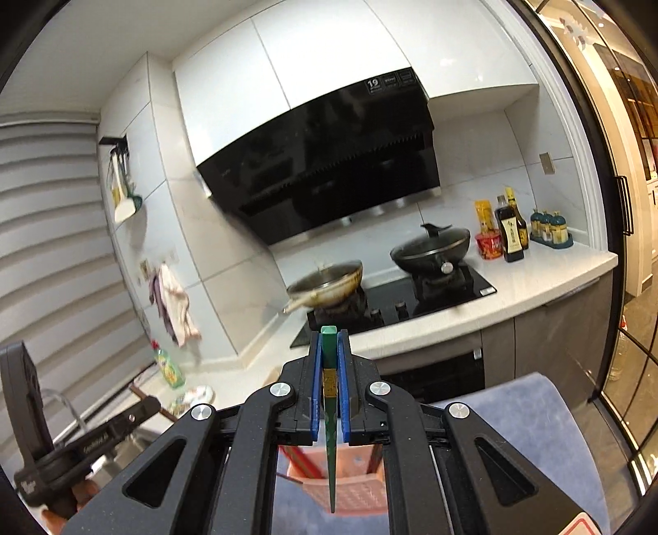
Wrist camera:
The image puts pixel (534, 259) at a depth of 30.4 in.
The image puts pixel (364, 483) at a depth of 9.9 in.
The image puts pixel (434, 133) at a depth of 39.8 in.
